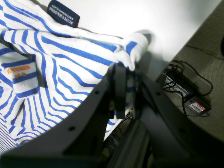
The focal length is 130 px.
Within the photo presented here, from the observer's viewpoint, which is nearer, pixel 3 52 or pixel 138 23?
pixel 138 23

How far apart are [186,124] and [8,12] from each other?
0.824ft

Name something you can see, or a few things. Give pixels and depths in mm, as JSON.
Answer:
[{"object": "power strip", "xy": [187, 93], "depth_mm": 759}]

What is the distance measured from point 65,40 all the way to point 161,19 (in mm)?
114

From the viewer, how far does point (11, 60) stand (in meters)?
0.201

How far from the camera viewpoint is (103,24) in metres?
0.143

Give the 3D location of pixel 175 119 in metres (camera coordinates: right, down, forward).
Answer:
(0.031, 0.018, 0.060)

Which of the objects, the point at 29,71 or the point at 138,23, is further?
the point at 29,71

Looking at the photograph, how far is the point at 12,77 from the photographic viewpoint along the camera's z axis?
0.198 metres

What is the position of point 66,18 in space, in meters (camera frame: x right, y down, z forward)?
(-0.053, -0.078, 0.160)

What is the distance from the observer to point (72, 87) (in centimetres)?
17.4

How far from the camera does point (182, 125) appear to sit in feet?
0.186

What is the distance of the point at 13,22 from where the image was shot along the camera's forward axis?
0.196 m

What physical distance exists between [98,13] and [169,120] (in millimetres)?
132

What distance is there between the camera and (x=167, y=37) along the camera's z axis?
11.9 centimetres

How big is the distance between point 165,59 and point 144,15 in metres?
0.048

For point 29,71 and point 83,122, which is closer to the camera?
point 83,122

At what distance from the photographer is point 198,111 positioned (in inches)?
29.49
